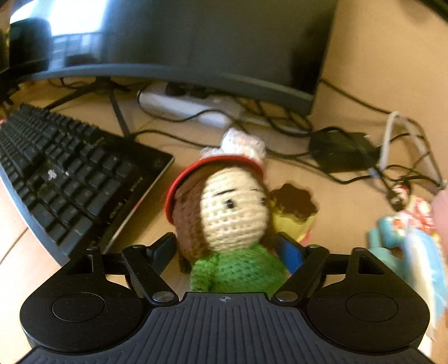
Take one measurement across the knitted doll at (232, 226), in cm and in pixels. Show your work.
True size ≈ 5.5 cm
Opposite edges: (177, 240), (271, 218)
Apparent size = √((271 - 177)² + (240 - 218)²) = 97 px
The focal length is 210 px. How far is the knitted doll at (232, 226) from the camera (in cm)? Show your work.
Depth = focal length · true size / apparent size = 210 · 5.5 / 97 = 11.9 cm
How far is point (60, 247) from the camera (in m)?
0.111
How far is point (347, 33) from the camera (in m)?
0.193
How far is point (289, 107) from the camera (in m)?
0.165
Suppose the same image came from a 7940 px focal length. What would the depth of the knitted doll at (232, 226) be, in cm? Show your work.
Depth = focal length · true size / apparent size = 7940 · 5.5 / 97 = 450.2 cm
